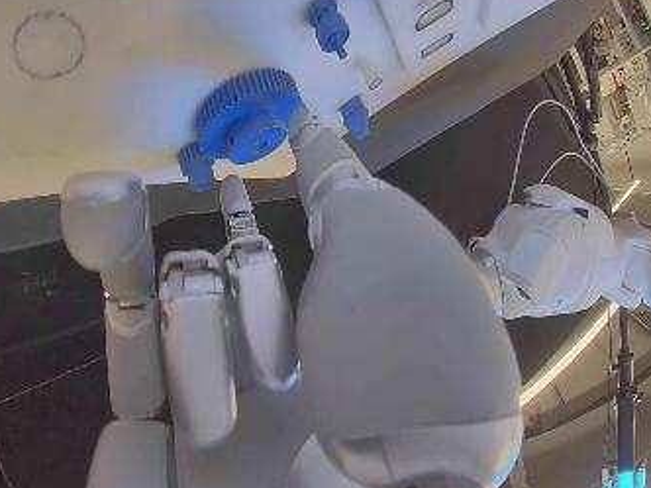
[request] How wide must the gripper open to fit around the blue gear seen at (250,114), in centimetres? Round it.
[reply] Around 5 centimetres.
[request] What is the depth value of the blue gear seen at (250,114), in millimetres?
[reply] Around 123 millimetres.
